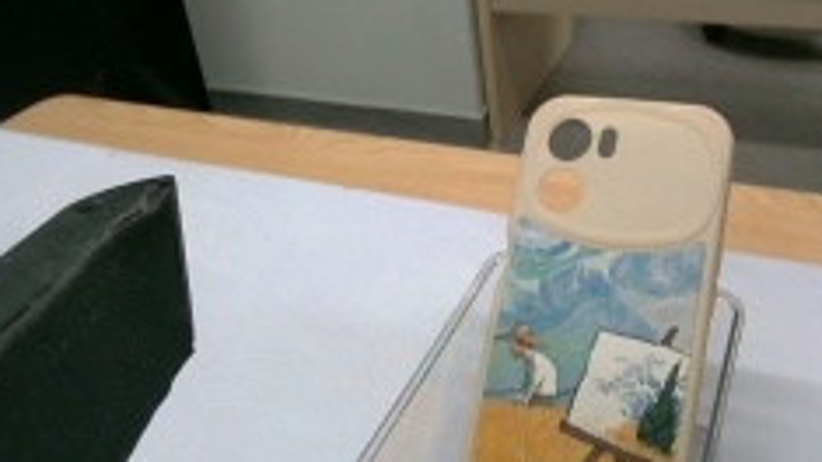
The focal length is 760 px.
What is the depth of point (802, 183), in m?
1.531
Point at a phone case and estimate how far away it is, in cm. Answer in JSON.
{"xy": [596, 348], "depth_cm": 27.6}
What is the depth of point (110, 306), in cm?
7.2
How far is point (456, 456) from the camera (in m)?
0.314
